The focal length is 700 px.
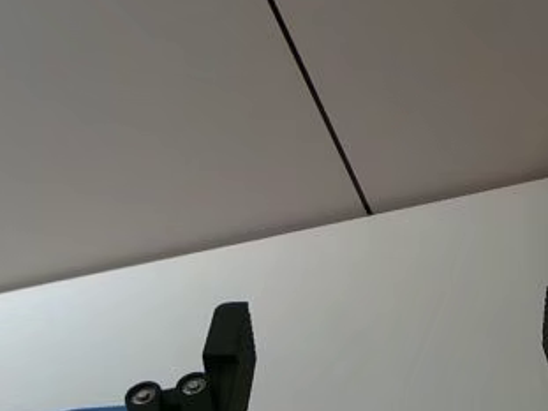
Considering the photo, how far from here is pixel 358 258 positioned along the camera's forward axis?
539 millimetres

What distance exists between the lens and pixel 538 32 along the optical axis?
17.63 inches

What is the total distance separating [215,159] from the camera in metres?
0.587

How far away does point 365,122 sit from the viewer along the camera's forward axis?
1.737 ft

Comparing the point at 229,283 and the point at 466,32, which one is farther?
the point at 229,283

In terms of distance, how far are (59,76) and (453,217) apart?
0.328 metres

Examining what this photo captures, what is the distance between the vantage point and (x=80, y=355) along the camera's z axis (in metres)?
0.601

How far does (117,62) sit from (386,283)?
264 millimetres

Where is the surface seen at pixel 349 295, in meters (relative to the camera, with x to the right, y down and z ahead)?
(0.056, 0.065, 0.514)

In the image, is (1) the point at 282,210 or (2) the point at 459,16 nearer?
(2) the point at 459,16

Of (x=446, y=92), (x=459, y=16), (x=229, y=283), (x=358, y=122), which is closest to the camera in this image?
(x=459, y=16)

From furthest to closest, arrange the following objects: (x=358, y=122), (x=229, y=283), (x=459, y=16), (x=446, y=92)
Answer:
1. (x=229, y=283)
2. (x=358, y=122)
3. (x=446, y=92)
4. (x=459, y=16)

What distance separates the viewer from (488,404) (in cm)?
39.6

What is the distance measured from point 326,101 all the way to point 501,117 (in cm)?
13.2

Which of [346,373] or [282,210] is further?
[282,210]

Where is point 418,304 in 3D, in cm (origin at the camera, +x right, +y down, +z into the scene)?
(10.0, 6.8, 47.7)

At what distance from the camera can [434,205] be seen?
0.545m

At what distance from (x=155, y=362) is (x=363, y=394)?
18.0cm

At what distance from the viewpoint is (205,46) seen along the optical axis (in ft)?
1.703

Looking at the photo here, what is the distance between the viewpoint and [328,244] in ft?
1.864

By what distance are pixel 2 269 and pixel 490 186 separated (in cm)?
48.4

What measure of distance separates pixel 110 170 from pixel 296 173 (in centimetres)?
16.3

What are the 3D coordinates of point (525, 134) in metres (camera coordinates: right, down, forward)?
(0.190, -0.053, 0.502)
